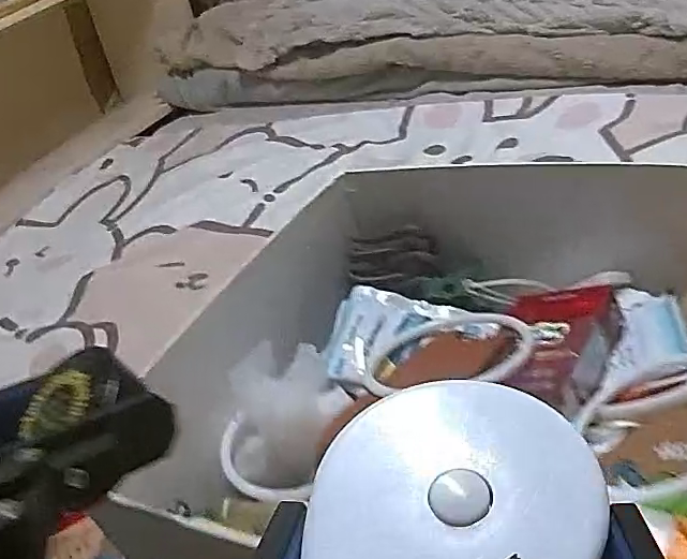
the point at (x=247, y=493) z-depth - 298 mm
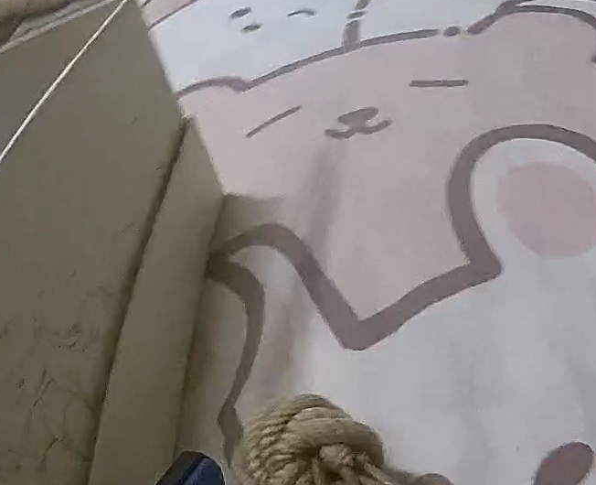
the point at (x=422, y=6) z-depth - 395 mm
